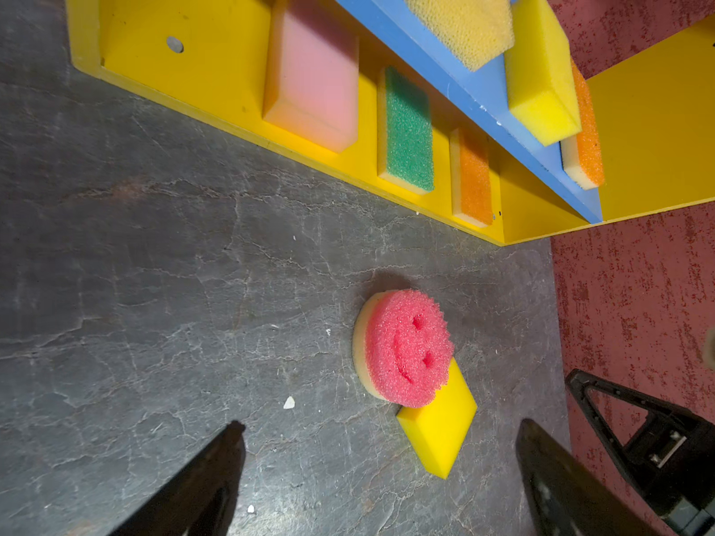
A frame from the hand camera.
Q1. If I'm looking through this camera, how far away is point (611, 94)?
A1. 38.1 centimeters

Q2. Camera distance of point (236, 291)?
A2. 22.3 centimeters

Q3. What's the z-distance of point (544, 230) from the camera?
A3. 42.6 centimeters

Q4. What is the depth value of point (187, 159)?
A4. 21.6 centimeters

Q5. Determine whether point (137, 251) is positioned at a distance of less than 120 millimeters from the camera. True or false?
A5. false

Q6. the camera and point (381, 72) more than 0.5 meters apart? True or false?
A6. false

